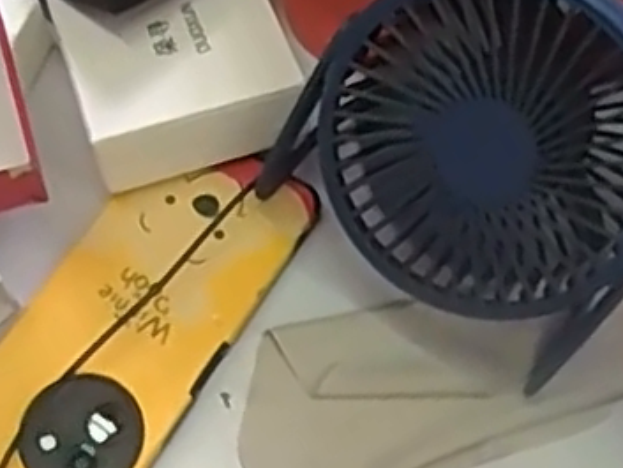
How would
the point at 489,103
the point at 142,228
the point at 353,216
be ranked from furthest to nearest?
the point at 142,228
the point at 353,216
the point at 489,103

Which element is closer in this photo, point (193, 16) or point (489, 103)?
point (489, 103)

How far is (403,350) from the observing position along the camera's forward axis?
1.396 ft

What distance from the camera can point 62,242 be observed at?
436 millimetres

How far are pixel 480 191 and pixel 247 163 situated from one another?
0.12 metres

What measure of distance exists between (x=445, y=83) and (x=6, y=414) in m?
0.21

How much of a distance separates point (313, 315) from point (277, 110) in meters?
0.09

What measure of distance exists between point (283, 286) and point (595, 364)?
13.4 centimetres

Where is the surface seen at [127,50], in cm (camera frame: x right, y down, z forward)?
(-7.8, -7.8, 43.3)

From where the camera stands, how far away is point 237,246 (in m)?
0.43

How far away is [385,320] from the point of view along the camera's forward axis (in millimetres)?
430

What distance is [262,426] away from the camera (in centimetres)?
41.1

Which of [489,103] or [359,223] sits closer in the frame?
[489,103]

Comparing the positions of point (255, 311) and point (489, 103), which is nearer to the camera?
point (489, 103)

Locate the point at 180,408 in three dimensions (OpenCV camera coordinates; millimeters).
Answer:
(-52, 70, 408)

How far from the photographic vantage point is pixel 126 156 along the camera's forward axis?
1.365 feet

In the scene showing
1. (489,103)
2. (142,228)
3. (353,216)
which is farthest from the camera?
(142,228)

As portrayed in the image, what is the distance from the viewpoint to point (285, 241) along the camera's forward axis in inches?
16.97

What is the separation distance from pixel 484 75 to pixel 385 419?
14.7 cm

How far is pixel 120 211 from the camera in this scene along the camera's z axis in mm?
435

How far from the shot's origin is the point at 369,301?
434 mm

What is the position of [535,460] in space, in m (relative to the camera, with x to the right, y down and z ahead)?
(0.090, 0.091, 0.410)

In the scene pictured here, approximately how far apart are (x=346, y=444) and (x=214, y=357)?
0.209ft
